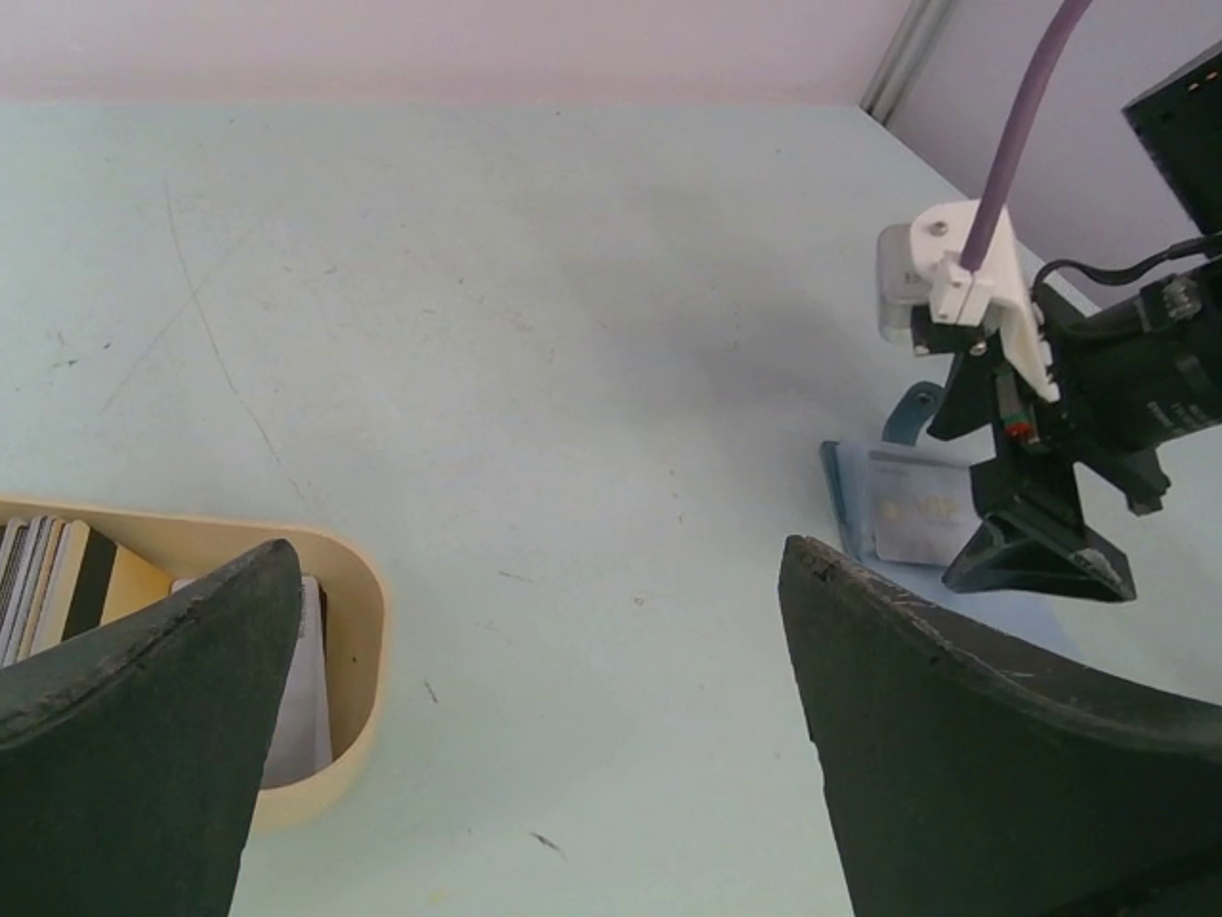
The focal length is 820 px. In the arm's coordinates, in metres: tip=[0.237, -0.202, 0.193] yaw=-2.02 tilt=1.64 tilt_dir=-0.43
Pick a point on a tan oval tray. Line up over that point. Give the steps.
Tan oval tray: pixel (188, 543)
Spot straight below the gripper: (419, 877)
Gap right in the image ≈ -0.102 m
Gap up in the image ≈ 0.099 m
Image right, in the arm's axes = (cos(yaw), sin(yaw)) = (cos(-2.02), sin(-2.02)) = (-0.434, -0.901)
Image up, in the arm's axes = (-sin(yaw), cos(yaw)) = (0.901, -0.434)
Move = gap right × image right + gap up × image up = -0.102 × (-0.434, -0.901) + 0.099 × (0.901, -0.434) = (0.133, 0.049) m
Target = tip + move = (0.237, -0.202) + (0.133, 0.049) = (0.370, -0.153) m
Distance to move = √(0.133² + 0.049²) = 0.142 m
Lined up before moving (within 0.02 m)? 0.142 ≥ 0.02, so no
